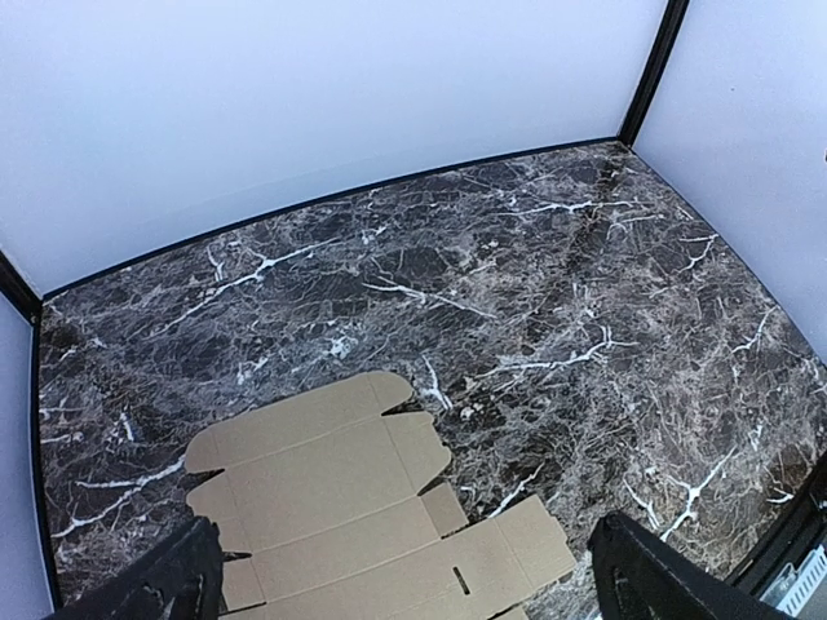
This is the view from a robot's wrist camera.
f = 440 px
### Where's the cardboard located at (317, 494) relative to the claw, left or right?
left

### How much approach distance remains between the fingertips and the cardboard located at (317, 494)?
around 23.2cm

